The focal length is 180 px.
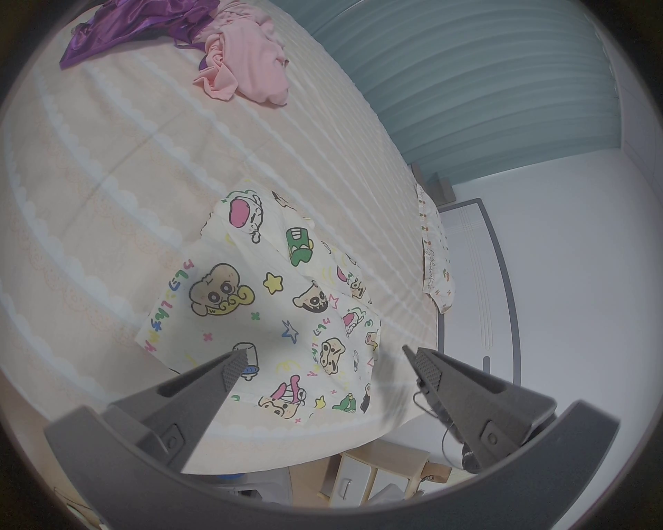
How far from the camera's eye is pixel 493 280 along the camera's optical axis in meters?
0.865

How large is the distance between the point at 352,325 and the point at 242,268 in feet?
0.638

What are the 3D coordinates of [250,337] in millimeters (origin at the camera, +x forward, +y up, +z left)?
(137, -61, 67)

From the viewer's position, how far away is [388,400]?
375 mm

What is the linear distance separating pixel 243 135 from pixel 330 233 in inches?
8.24

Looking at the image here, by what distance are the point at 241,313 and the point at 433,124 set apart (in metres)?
1.681

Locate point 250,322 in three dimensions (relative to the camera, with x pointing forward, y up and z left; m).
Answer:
(0.139, -0.048, 0.067)

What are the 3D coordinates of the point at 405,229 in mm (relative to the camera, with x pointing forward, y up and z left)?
(683, 142, -302)

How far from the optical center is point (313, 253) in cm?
21.9

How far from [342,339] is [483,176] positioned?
1984 mm

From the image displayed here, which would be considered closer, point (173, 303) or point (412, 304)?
point (173, 303)

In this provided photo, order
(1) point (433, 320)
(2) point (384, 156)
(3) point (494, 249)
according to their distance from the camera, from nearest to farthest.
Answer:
(2) point (384, 156), (1) point (433, 320), (3) point (494, 249)

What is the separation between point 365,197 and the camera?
17.71 inches

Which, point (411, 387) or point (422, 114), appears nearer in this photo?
point (411, 387)

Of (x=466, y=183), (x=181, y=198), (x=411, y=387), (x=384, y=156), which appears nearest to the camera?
(x=181, y=198)

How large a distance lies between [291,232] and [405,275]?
0.488m

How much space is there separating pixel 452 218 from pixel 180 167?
160.9 centimetres

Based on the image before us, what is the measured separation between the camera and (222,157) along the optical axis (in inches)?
7.22

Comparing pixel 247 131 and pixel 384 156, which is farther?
pixel 384 156

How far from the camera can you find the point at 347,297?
260mm

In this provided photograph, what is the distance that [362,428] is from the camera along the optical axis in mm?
281

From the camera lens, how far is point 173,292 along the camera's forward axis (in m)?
0.112

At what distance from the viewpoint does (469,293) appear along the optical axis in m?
0.925
